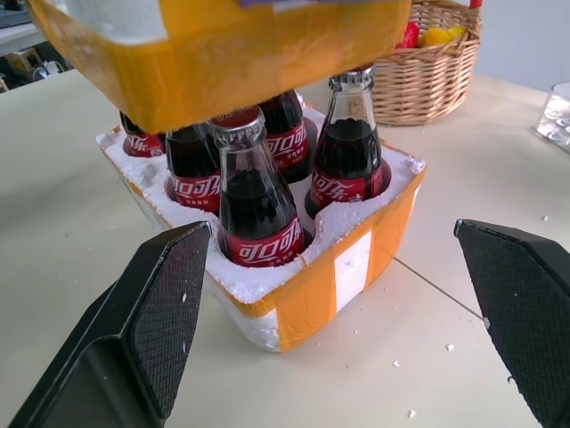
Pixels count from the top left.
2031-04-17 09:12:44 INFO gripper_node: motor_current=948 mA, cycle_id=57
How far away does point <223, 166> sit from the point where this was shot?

0.19 m

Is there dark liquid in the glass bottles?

Yes, the bottles hold a dark liquid.

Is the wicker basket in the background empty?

No, there are colourful items in it.

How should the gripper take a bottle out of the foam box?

Grip it gently and lift straight up.

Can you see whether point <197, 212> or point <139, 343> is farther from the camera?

point <197, 212>

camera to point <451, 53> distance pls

0.43 m

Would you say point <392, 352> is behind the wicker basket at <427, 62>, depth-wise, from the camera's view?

no

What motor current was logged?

948 mA

